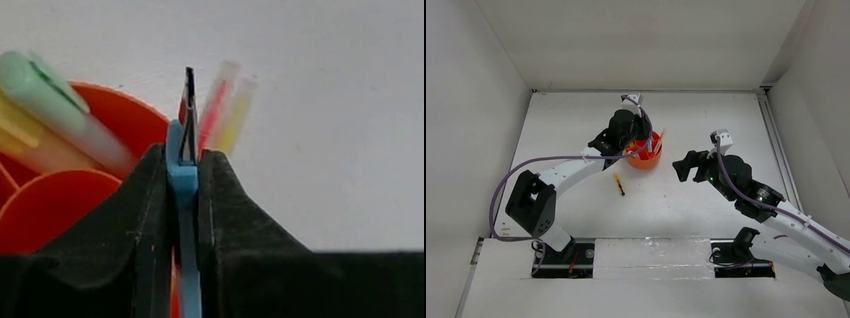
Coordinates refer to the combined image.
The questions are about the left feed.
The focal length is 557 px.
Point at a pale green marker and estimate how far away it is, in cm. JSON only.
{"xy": [50, 95], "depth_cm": 22.1}
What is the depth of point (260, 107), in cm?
39.0
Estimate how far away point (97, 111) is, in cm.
26.2
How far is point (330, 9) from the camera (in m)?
0.441
